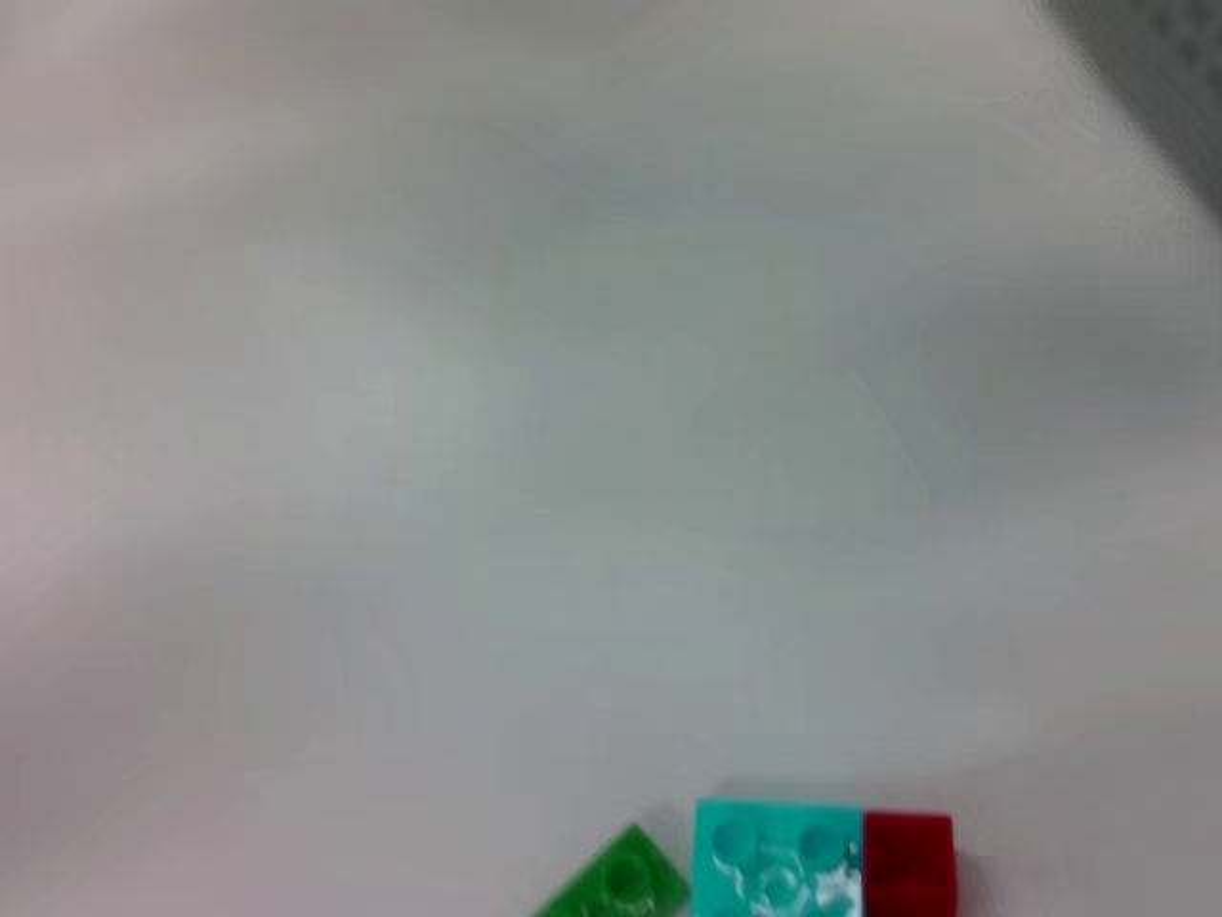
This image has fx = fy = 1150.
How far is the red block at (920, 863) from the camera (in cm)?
20.0
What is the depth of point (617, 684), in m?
0.242
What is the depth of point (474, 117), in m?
0.338
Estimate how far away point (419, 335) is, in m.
0.302
